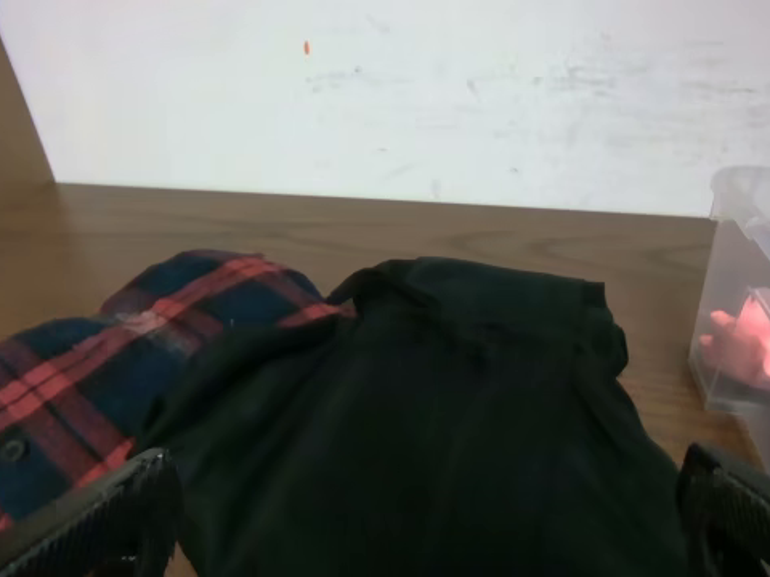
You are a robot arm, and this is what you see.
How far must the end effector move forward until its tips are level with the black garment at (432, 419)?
Around 144 mm.

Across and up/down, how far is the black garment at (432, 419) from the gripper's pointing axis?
Right: 8 mm, down: 108 mm.

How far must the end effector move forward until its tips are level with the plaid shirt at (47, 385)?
Around 149 mm.

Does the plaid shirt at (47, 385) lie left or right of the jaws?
Left.

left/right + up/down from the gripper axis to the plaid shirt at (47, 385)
Left: 194 mm, down: 91 mm.

